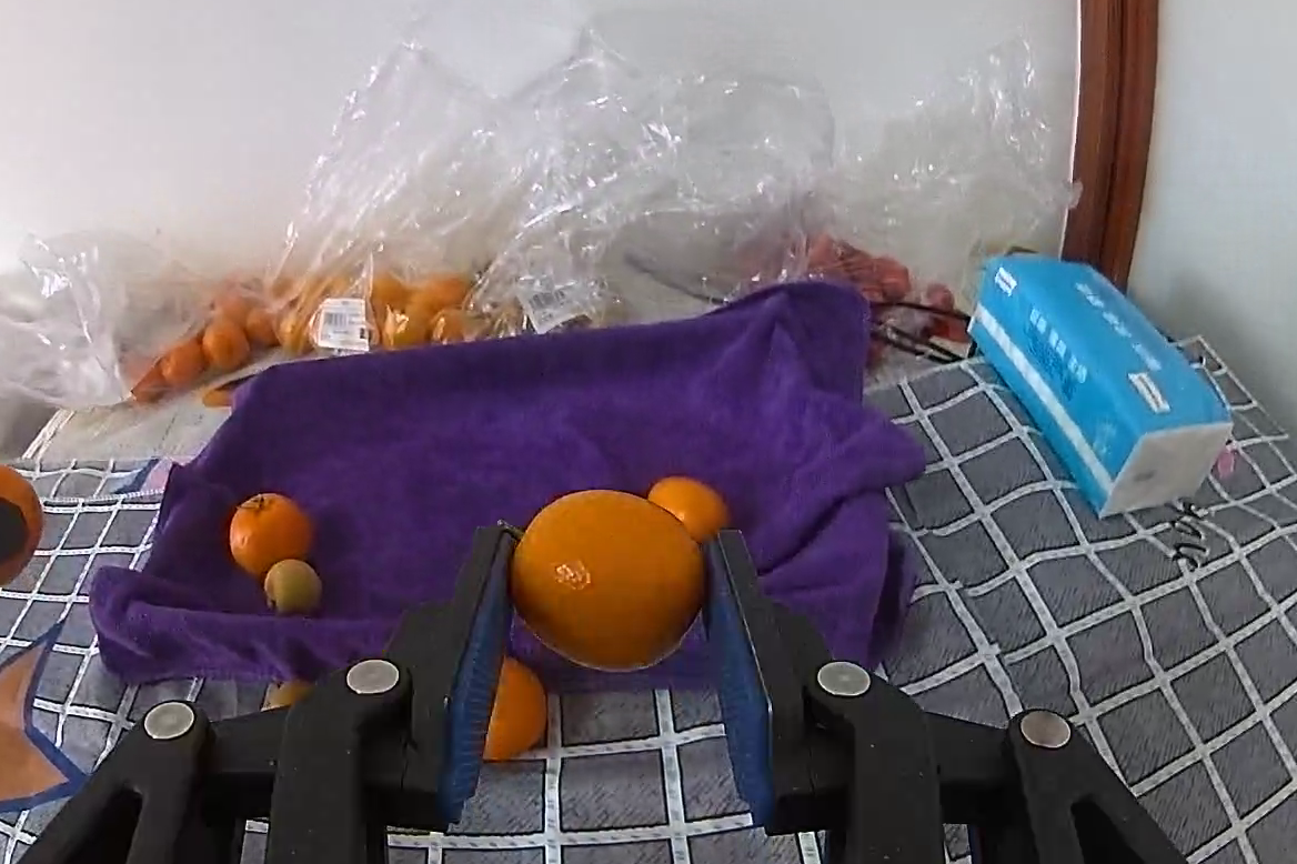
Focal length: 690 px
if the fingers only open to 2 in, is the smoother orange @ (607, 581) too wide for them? no
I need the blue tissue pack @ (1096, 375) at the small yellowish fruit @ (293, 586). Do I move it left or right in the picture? left
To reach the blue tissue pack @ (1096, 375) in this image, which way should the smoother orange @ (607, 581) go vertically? up
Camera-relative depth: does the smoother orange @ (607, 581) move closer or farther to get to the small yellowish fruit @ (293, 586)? farther
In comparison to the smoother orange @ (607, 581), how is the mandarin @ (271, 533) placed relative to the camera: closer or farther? farther
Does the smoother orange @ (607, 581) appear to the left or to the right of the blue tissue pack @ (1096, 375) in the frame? left
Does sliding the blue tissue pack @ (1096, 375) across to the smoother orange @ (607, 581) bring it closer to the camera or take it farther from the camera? closer
